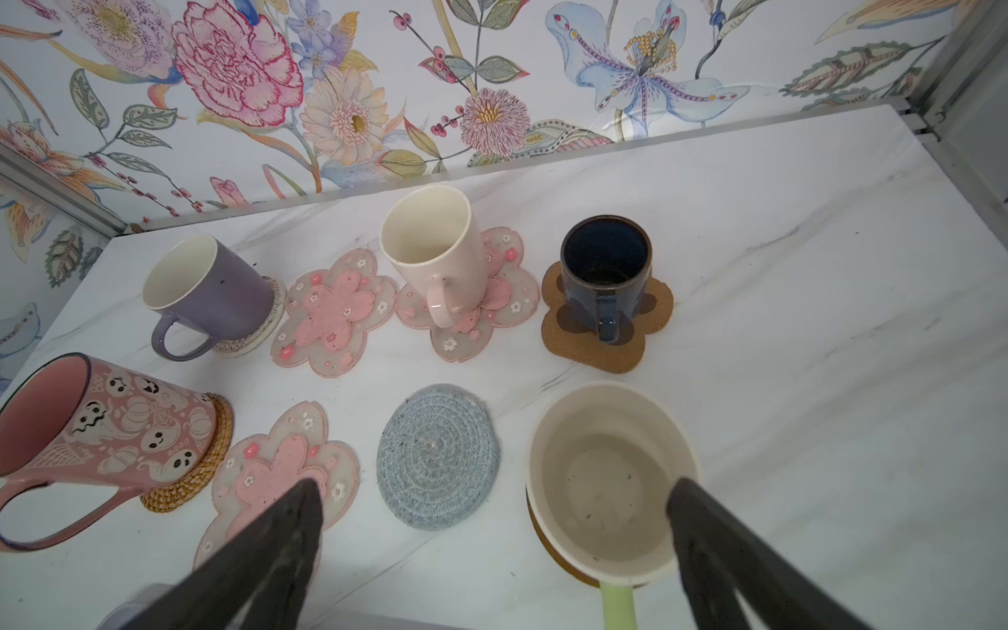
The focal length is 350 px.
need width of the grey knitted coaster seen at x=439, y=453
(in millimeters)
107 mm
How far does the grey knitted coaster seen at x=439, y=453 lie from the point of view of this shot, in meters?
0.298 m
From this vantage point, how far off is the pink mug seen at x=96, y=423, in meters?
0.269 m
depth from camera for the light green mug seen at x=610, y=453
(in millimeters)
257 mm
